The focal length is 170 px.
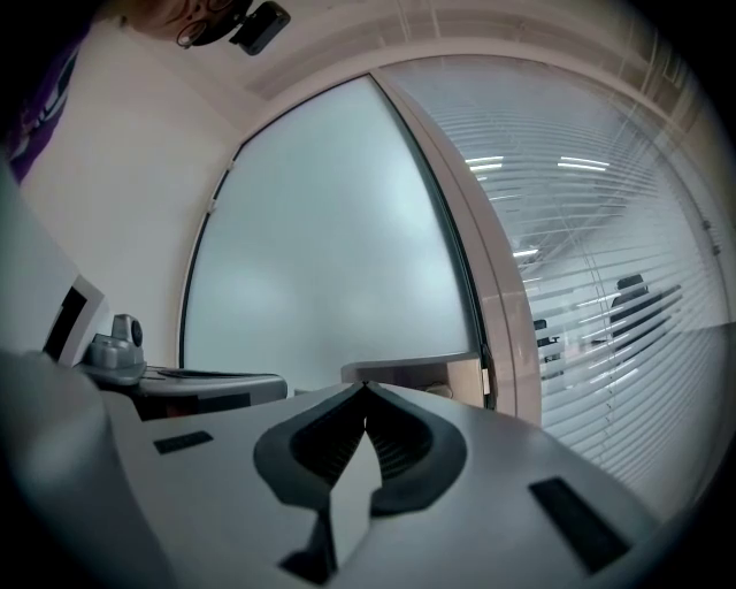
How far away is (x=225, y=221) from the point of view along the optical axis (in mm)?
514

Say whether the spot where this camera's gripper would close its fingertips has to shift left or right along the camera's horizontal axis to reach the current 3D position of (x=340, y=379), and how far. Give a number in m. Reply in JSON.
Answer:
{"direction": "left", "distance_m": 0.033}

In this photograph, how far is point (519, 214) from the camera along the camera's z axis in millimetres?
197

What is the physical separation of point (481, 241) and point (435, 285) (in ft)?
0.270

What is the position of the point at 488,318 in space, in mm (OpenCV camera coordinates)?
(132, 26, 171)

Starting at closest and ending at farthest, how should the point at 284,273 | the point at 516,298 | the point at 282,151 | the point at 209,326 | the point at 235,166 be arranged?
the point at 516,298 → the point at 284,273 → the point at 209,326 → the point at 282,151 → the point at 235,166

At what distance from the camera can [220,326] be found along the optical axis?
1.232 ft

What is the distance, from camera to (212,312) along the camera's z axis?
0.408 metres

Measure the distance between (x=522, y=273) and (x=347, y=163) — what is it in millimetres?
401

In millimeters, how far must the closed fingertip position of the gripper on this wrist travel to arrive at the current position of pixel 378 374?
107

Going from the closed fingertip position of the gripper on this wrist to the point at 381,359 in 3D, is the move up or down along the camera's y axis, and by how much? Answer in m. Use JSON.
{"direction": "down", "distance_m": 0.033}

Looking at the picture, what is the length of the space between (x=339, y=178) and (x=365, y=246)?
196 mm

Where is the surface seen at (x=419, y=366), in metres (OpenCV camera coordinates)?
(0.058, 0.082, 0.188)

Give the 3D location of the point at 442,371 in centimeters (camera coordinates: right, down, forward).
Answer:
(8.2, 8.6, 17.8)

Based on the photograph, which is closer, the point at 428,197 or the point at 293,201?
the point at 428,197

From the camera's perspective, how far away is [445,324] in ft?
0.679

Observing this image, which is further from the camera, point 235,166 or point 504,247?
point 235,166

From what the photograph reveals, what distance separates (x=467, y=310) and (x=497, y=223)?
0.390 feet

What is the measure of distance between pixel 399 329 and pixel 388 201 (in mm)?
213

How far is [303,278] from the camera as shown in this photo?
300 mm

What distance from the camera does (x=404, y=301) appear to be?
23.2cm

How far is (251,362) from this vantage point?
0.304 m

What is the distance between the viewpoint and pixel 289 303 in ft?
0.979

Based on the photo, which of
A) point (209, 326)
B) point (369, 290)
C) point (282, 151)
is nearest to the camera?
point (369, 290)

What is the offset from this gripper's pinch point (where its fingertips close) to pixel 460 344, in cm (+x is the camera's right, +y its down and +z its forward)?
(12.0, 0.8, 8.9)

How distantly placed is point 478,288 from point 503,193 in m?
0.174
